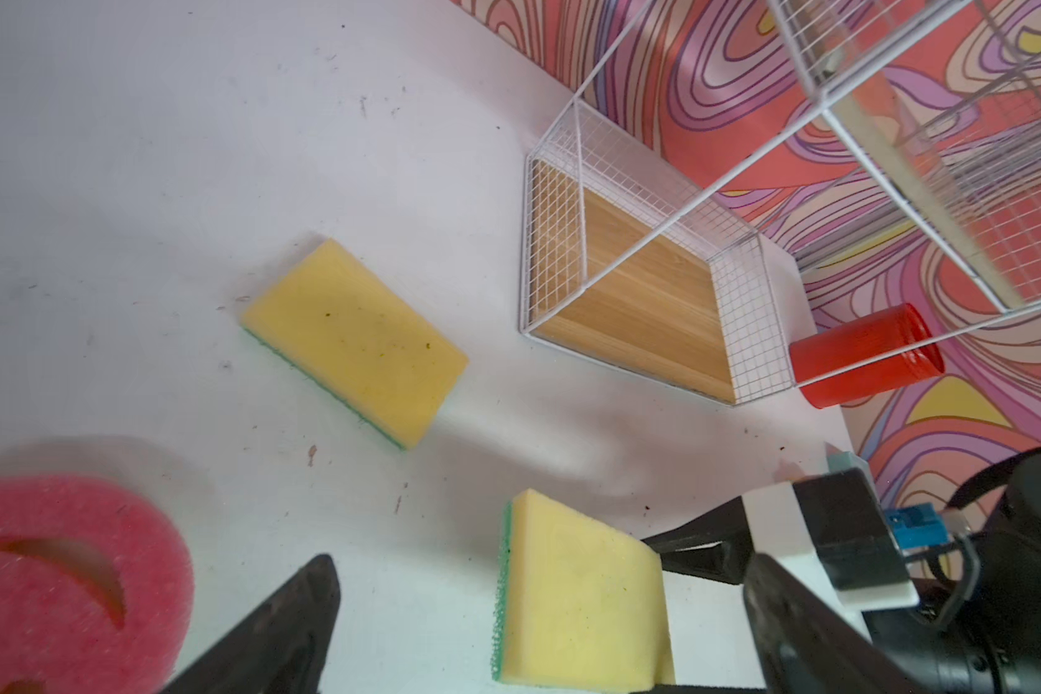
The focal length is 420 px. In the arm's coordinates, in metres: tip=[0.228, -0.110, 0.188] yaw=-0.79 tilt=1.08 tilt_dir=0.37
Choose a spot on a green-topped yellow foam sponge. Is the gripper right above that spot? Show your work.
Green-topped yellow foam sponge: pixel (580, 603)
Going straight down, the gripper lands at: (340, 578)
Error right in the image ≈ 0.083 m
Error up in the image ≈ -0.010 m
Image right, in the arm's axes = (cos(yaw), sin(yaw)) = (cos(-0.79), sin(-0.79)) = (0.704, -0.710)
Image up, in the arm's axes = (-sin(yaw), cos(yaw)) = (0.710, 0.704)
Move = error right × image right + error up × image up = 0.083 × (0.704, -0.710) + (-0.010) × (0.710, 0.704) = (0.051, -0.066) m
New position = tip + move = (0.228, -0.110) + (0.051, -0.066) = (0.279, -0.176) m
Distance to move = √(0.051² + (-0.066)²) = 0.083 m
Lined up (within 0.02 m)? 0.083 ≥ 0.02, so no
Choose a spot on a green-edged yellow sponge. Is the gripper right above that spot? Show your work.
Green-edged yellow sponge: pixel (331, 317)
Going straight down, the gripper lands at: (340, 578)
Error right in the image ≈ -0.035 m
Error up in the image ≈ 0.128 m
Image right, in the arm's axes = (cos(yaw), sin(yaw)) = (cos(-0.79), sin(-0.79)) = (0.704, -0.710)
Image up, in the arm's axes = (-sin(yaw), cos(yaw)) = (0.710, 0.704)
Move = error right × image right + error up × image up = -0.035 × (0.704, -0.710) + 0.128 × (0.710, 0.704) = (0.066, 0.115) m
New position = tip + move = (0.228, -0.110) + (0.066, 0.115) = (0.294, 0.005) m
Distance to move = √(0.066² + 0.115²) = 0.133 m
Lined up (within 0.02 m)? 0.133 ≥ 0.02, so no
